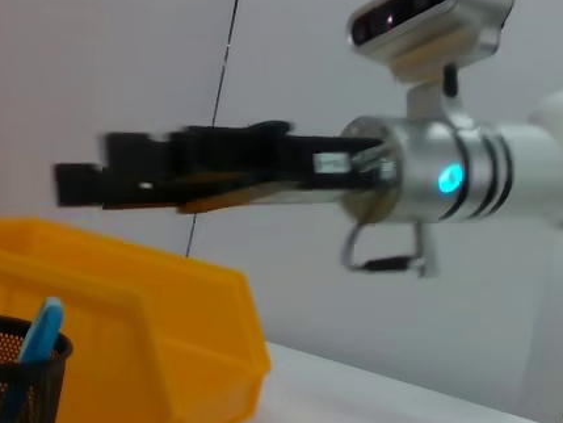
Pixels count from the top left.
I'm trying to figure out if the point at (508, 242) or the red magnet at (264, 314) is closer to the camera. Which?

can't see any red magnet

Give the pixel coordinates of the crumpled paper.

no crumpled paper in view

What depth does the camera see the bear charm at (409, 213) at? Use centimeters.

bear charm not visible

